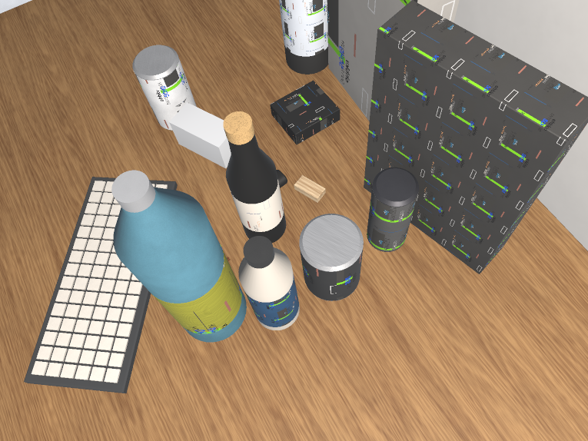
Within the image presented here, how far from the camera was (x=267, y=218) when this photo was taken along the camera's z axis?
659 mm

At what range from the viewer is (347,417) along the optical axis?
0.609m

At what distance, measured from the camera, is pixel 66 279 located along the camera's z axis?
2.297 ft

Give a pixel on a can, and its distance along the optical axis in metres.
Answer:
[391,208], 0.592 metres

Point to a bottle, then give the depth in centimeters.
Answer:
(253, 180), 58.7 centimeters

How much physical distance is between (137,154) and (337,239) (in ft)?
1.260

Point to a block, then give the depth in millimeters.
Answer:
[310, 188], 743 millimeters

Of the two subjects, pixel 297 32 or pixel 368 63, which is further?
pixel 297 32

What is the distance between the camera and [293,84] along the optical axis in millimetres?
852

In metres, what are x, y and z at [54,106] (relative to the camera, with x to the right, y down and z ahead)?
(-0.400, -0.191, 0.868)

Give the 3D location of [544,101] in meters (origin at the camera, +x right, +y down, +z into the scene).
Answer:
(0.213, -0.101, 0.441)

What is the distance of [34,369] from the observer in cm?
64.6

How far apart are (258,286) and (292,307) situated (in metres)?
0.094

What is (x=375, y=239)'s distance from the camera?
0.679 m

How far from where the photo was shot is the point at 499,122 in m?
0.461

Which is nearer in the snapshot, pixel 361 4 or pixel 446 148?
pixel 446 148

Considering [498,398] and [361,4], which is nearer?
[498,398]

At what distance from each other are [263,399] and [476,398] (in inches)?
9.94

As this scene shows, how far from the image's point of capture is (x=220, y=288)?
55.1cm

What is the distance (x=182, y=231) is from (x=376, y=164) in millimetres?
316

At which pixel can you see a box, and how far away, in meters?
(305, 112), 0.789 meters
